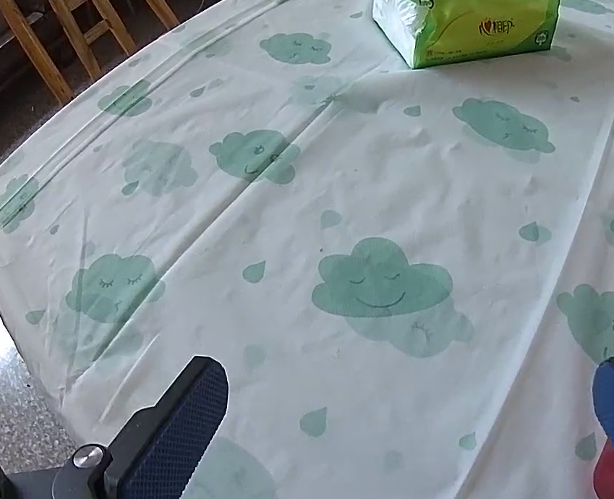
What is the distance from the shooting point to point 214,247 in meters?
0.25

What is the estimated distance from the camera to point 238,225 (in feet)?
0.83

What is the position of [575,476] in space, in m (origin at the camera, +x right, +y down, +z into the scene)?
(0.109, 0.102, 0.148)

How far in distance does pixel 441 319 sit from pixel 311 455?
88 millimetres

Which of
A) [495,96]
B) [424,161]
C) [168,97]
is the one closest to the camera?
[424,161]

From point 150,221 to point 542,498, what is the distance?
0.837 ft

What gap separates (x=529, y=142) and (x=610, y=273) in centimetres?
10.6

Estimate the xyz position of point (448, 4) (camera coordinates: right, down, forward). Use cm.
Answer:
(9.7, -18.4, 28.4)

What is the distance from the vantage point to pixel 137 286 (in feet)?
0.78

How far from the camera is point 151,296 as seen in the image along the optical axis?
23.4cm

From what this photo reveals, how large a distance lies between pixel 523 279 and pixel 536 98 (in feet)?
0.52

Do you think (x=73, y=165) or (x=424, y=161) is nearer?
(x=424, y=161)

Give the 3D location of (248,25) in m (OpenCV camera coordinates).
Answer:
(-0.065, -0.210, 0.387)

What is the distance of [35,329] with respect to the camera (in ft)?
0.76

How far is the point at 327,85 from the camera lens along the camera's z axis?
313 mm

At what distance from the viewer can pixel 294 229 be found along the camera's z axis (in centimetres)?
24.5

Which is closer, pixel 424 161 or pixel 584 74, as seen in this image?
pixel 424 161

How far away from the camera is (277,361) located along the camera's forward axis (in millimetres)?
204

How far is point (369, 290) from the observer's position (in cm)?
21.7

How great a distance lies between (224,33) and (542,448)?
15.99 inches

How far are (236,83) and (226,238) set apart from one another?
0.488 feet

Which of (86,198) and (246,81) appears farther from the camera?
(246,81)

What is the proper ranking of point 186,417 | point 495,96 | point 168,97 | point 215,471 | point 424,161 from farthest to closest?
point 168,97
point 495,96
point 424,161
point 215,471
point 186,417
